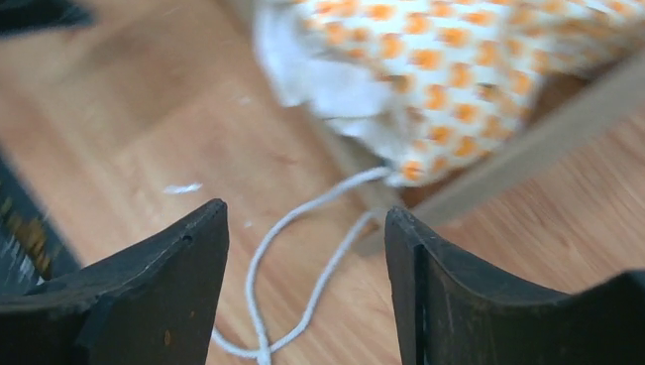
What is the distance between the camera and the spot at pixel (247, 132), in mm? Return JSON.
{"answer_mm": 425}

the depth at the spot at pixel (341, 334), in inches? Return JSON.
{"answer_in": 15.5}

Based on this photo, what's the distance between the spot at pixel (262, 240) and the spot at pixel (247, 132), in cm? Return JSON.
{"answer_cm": 10.8}

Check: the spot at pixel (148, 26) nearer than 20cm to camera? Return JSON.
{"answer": false}

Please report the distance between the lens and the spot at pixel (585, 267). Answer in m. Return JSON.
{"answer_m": 0.422}

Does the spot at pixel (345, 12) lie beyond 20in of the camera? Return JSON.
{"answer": false}

